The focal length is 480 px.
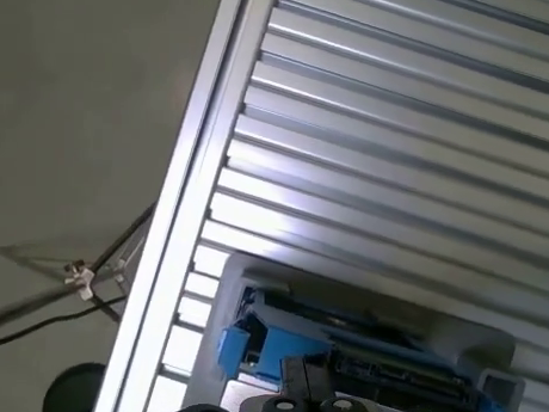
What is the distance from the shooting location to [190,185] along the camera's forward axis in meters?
0.350

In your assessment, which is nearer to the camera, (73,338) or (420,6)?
(420,6)

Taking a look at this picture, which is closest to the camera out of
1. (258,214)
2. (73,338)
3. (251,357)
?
(251,357)

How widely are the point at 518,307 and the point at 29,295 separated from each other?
48.38 inches

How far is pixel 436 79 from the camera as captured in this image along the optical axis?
1.165ft

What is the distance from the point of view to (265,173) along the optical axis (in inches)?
13.84

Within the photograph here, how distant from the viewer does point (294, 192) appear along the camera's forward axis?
35.0 centimetres

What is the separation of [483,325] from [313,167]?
0.567ft

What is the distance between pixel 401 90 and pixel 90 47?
3.659 ft

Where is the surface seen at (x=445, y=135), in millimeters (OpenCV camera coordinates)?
(126, -52, 353)

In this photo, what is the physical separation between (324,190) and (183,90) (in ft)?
3.121

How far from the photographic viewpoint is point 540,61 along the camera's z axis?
1.166 feet

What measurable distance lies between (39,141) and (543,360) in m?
1.253

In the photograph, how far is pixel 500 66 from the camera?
13.99 inches

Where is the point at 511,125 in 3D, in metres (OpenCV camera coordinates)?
(0.175, -0.059, 0.354)

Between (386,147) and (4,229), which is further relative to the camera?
(4,229)

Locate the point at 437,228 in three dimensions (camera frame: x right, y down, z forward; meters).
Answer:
(0.120, 0.017, 0.351)

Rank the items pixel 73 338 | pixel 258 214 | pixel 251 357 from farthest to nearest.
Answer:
pixel 73 338 → pixel 258 214 → pixel 251 357

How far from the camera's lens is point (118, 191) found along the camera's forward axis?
121.9 centimetres

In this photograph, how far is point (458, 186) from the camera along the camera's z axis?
0.352m

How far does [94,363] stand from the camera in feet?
3.838

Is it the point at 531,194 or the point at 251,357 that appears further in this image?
the point at 531,194

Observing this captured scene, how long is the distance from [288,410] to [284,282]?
22.9 centimetres
